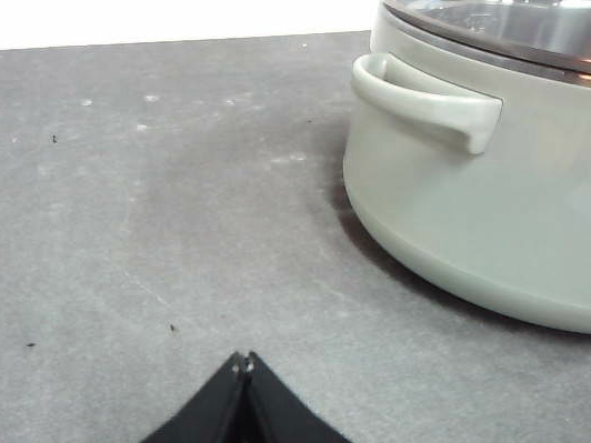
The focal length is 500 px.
The pot @ [469, 154] lies roughly fifteen centimetres from the fingertips.
